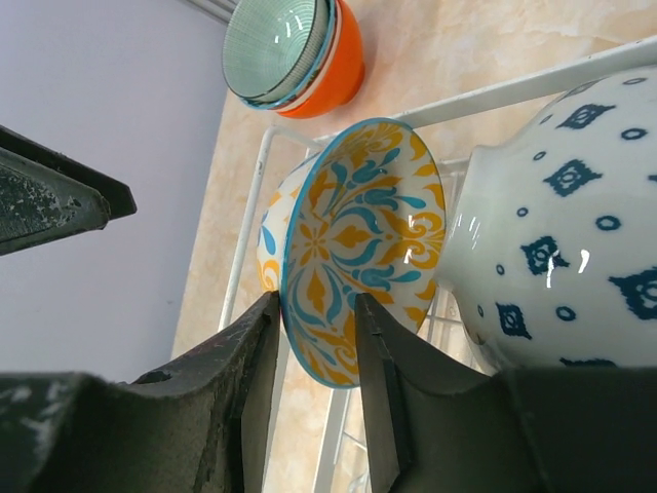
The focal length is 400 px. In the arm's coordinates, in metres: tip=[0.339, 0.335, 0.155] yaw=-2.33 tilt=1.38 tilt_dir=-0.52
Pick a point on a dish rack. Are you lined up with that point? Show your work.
Dish rack: at (562, 77)
Going straight down, the gripper lands at: (505, 343)
Offset right in the picture ≈ 0.091 m
Offset up in the picture ≈ 0.049 m
Picture right, in the arm's axes = (cos(yaw), sin(yaw)) = (cos(-2.33), sin(-2.33)) = (-0.688, -0.725)
Picture up, in the arm's axes = (-sin(yaw), cos(yaw)) = (0.725, -0.688)
Move = offset right × picture right + offset up × picture up = 0.091 × (-0.688, -0.725) + 0.049 × (0.725, -0.688) = (-0.027, -0.100) m
Target = tip + move = (0.339, 0.335) + (-0.027, -0.100) = (0.312, 0.235) m
Length of the move = √((-0.027)² + (-0.100)²) = 0.104 m
Lined up (within 0.02 m)? 0.104 ≥ 0.02, so no
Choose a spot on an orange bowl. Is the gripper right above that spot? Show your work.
Orange bowl: at (341, 82)
Going straight down, the gripper lands at: (505, 343)
Offset right in the picture ≈ -0.081 m
Offset up in the picture ≈ 0.226 m
Picture right, in the arm's axes = (cos(yaw), sin(yaw)) = (cos(-2.33), sin(-2.33)) = (-0.688, -0.725)
Picture up, in the arm's axes = (-sin(yaw), cos(yaw)) = (0.725, -0.688)
Move = offset right × picture right + offset up × picture up = -0.081 × (-0.688, -0.725) + 0.226 × (0.725, -0.688) = (0.220, -0.097) m
Target = tip + move = (0.339, 0.335) + (0.220, -0.097) = (0.559, 0.238) m
Length of the move = √(0.220² + (-0.097)²) = 0.240 m
Lined up (within 0.02 m)? 0.240 ≥ 0.02, so no
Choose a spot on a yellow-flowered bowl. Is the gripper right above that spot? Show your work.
Yellow-flowered bowl: at (365, 228)
Going straight down, the gripper lands at: (505, 343)
Offset right in the picture ≈ -0.019 m
Offset up in the picture ≈ 0.052 m
Picture right, in the arm's axes = (cos(yaw), sin(yaw)) = (cos(-2.33), sin(-2.33)) = (-0.688, -0.725)
Picture up, in the arm's axes = (-sin(yaw), cos(yaw)) = (0.725, -0.688)
Move = offset right × picture right + offset up × picture up = -0.019 × (-0.688, -0.725) + 0.052 × (0.725, -0.688) = (0.051, -0.022) m
Target = tip + move = (0.339, 0.335) + (0.051, -0.022) = (0.390, 0.313) m
Length of the move = √(0.051² + (-0.022)²) = 0.056 m
Lined up (within 0.02 m)? 0.056 ≥ 0.02, so no
